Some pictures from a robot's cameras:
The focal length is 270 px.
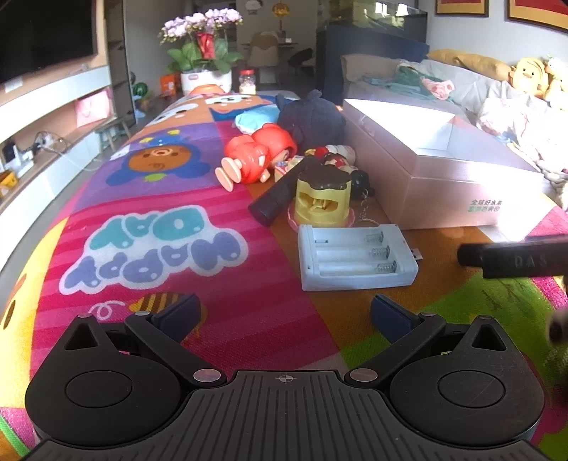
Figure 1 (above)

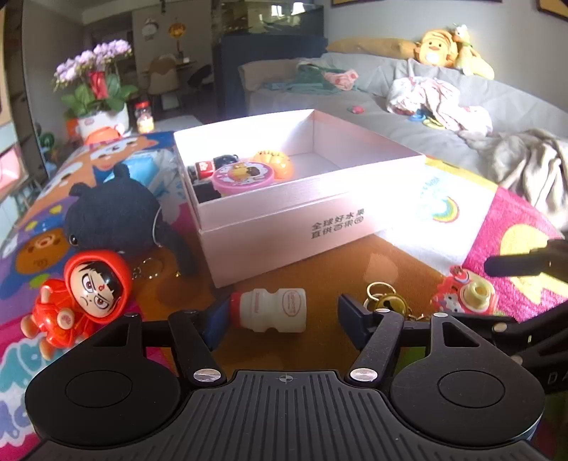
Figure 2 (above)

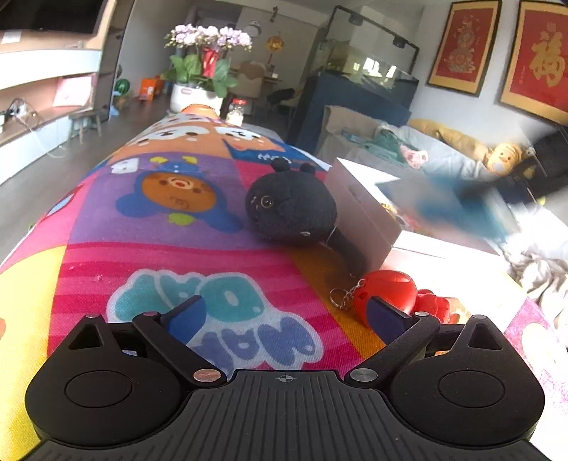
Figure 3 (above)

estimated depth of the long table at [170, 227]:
212 millimetres
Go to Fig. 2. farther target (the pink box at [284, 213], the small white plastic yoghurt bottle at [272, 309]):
the pink box
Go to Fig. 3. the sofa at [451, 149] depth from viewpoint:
1475 millimetres
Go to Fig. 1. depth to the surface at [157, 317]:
95 millimetres
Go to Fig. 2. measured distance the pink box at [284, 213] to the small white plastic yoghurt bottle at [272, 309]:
61 millimetres
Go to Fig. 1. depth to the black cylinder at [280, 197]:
207 millimetres
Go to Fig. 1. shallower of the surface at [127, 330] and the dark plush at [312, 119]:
the surface at [127, 330]
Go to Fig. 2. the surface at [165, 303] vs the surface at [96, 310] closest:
the surface at [96, 310]
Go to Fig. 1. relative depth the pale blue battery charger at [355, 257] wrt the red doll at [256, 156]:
-66 millimetres
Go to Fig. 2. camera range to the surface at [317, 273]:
191 millimetres
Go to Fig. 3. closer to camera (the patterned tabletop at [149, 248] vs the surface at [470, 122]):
the patterned tabletop at [149, 248]
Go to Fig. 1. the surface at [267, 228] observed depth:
211 millimetres
